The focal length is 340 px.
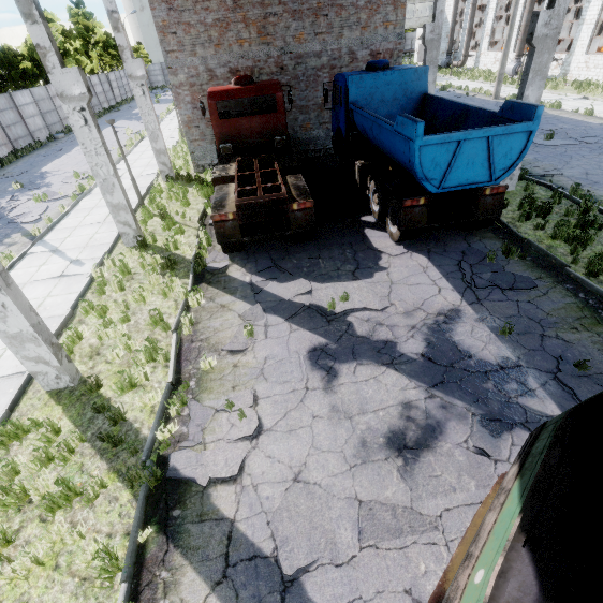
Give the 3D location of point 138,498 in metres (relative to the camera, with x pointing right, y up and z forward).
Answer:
(-2.24, -2.72, 4.67)

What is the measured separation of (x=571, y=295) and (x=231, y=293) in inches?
303

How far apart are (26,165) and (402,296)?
2669 centimetres

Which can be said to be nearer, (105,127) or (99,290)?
(99,290)

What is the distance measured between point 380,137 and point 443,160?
2.78 metres

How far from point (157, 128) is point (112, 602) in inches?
663

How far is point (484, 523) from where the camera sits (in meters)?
2.43

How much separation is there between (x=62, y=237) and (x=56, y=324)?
5.81 metres

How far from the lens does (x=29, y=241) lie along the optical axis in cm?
1246

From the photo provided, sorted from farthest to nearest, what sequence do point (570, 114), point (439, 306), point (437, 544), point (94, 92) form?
point (94, 92)
point (570, 114)
point (439, 306)
point (437, 544)

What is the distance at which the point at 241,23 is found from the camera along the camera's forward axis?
14.5 meters

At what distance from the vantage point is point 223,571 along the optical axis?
405cm

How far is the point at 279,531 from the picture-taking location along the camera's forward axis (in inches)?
167

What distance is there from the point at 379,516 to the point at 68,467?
4723mm

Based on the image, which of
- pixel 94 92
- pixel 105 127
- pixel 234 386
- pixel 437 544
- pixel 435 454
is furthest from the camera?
pixel 94 92

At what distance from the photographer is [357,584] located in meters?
3.82

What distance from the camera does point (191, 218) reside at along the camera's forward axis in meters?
12.8

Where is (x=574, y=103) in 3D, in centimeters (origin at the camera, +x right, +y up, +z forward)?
(1725, 1250, 2207)

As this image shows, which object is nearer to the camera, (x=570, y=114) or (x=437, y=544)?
(x=437, y=544)

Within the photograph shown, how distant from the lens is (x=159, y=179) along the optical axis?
678 inches

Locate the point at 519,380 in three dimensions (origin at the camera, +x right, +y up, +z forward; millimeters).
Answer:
(3696, -1343, 5841)

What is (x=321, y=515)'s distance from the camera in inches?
174

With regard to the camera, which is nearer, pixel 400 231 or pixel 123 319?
pixel 123 319
